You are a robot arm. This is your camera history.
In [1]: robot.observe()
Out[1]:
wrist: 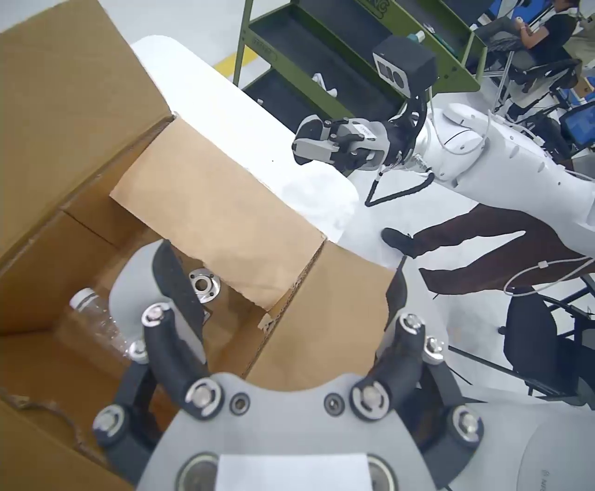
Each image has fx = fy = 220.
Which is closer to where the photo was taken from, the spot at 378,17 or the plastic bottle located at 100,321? plastic bottle located at 100,321
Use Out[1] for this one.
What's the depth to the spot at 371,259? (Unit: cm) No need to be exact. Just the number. 126
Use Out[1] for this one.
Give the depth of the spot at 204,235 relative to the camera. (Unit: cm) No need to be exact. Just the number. 25
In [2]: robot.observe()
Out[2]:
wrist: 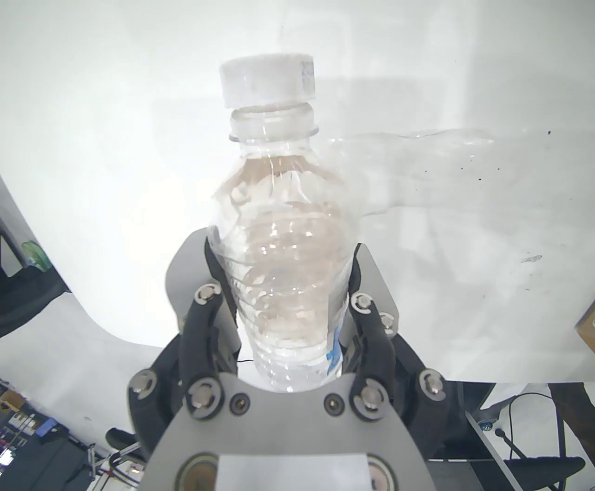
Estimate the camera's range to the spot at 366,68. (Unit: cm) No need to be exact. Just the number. 11
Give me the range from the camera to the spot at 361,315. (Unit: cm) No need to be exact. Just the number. 8
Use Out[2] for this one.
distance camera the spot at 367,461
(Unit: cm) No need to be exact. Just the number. 5
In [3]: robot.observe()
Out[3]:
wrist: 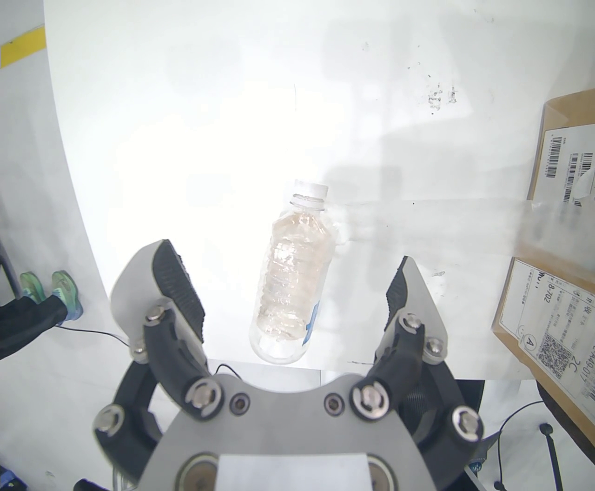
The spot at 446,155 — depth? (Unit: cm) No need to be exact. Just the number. 20
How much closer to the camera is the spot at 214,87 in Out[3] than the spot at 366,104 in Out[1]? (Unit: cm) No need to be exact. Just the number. 71
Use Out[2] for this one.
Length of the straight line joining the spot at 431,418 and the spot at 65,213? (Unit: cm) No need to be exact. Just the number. 29
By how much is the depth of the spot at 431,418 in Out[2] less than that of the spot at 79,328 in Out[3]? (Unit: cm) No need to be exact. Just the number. 116
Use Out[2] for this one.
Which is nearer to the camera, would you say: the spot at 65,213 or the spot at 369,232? spot at 369,232
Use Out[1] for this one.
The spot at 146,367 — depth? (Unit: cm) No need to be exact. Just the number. 7
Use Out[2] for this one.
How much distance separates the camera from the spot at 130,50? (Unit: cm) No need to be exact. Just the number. 12
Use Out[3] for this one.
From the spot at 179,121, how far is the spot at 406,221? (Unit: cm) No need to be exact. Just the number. 25
